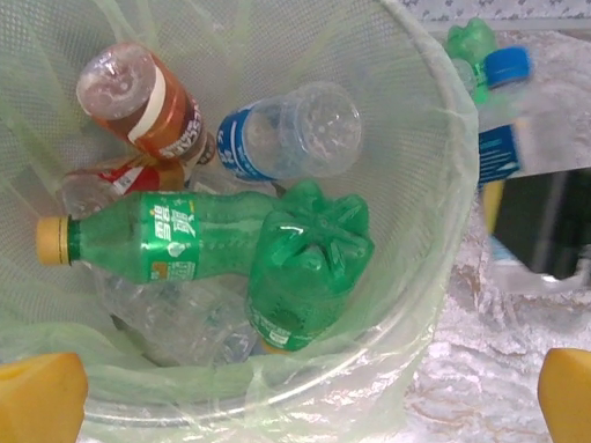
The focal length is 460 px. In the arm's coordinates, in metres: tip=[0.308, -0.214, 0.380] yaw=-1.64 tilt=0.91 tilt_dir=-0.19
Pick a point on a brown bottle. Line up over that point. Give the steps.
Brown bottle: at (130, 93)
Spot straight below the gripper: (278, 397)
Error right in the picture ~ -0.093 m
Error up in the picture ~ 0.180 m
Picture right, in the arm's axes = (cos(yaw), sin(yaw)) = (cos(-1.64), sin(-1.64)) = (-0.069, -0.998)
Picture up, in the arm's axes = (-sin(yaw), cos(yaw)) = (0.998, -0.069)
Move = error right * picture right + error up * picture up = -0.093 * (-0.069, -0.998) + 0.180 * (0.998, -0.069) = (0.186, 0.080) m
New position = tip + move = (0.308, -0.214) + (0.186, 0.080) = (0.494, -0.134) m
Distance to move = sqrt(0.186**2 + 0.080**2) = 0.202 m
Lined up to begin with (within 0.02 m)? 0.202 >= 0.02, so no
